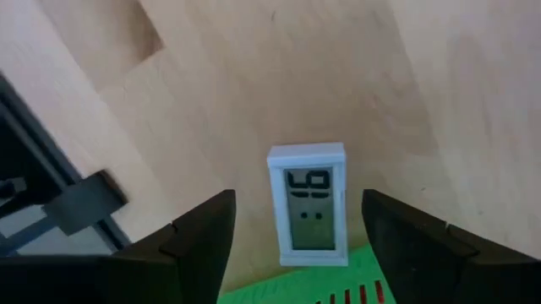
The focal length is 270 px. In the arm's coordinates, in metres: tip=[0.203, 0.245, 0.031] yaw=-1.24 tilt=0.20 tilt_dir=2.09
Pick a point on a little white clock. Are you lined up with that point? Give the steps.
Little white clock: pixel (307, 165)
Going straight down, the gripper lands at: (304, 172)
Error right in the image: about 0.002 m
Error up in the image: about 0.005 m
Image right, in the arm's axes = (cos(yaw), sin(yaw)) = (cos(-1.24), sin(-1.24)) = (0.325, -0.946)
Image up, in the arm's axes = (-sin(yaw), cos(yaw)) = (0.946, 0.325)
Move = error right * image right + error up * image up = 0.002 * (0.325, -0.946) + 0.005 * (0.946, 0.325) = (0.005, 0.000) m
Goal = tip + move = (0.203, 0.245) + (0.005, 0.000) = (0.208, 0.245) m
Distance to move = sqrt(0.005^2 + 0.000^2) = 0.005 m
Lined up (within 0.02 m)? 0.005 < 0.02, so yes
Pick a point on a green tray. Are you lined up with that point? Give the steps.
Green tray: pixel (307, 286)
Going straight down, the gripper lands at: (304, 172)
Error right in the image: about 0.005 m
Error up in the image: about -0.058 m
Image right, in the arm's axes = (cos(yaw), sin(yaw)) = (cos(-1.24), sin(-1.24)) = (0.325, -0.946)
Image up, in the arm's axes = (-sin(yaw), cos(yaw)) = (0.946, 0.325)
Move = error right * image right + error up * image up = 0.005 * (0.325, -0.946) + (-0.058) * (0.946, 0.325) = (-0.053, -0.024) m
Goal = tip + move = (0.203, 0.245) + (-0.053, -0.024) = (0.150, 0.221) m
Distance to move = sqrt((-0.053)^2 + (-0.024)^2) = 0.058 m
Lined up (within 0.02 m)? 0.058 >= 0.02, so no
